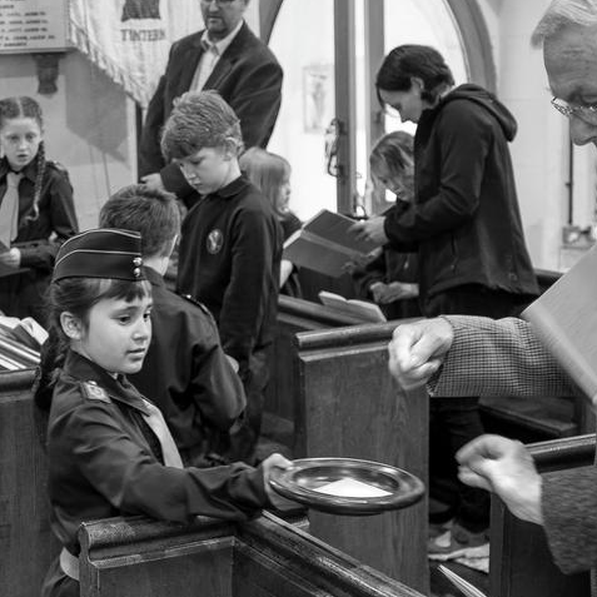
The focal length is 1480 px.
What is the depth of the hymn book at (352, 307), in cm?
439.5
